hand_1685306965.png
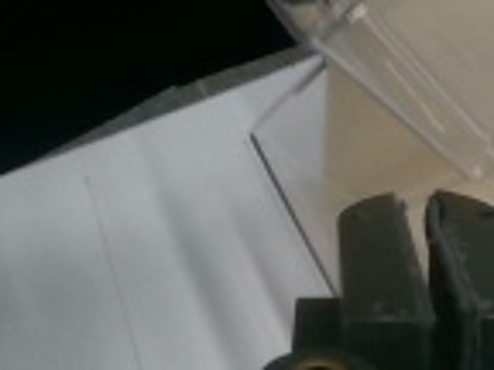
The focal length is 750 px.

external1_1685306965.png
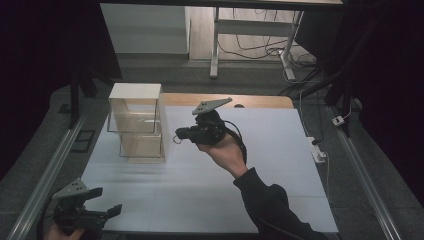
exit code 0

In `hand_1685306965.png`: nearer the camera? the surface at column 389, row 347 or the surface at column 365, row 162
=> The surface at column 389, row 347
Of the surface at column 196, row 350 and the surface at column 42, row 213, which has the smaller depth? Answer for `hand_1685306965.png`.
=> The surface at column 196, row 350
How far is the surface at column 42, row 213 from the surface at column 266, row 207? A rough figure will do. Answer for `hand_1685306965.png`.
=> About 13 centimeters
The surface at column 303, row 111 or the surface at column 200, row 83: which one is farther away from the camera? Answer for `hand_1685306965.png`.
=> The surface at column 200, row 83
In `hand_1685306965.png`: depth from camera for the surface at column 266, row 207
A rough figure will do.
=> About 40 centimeters
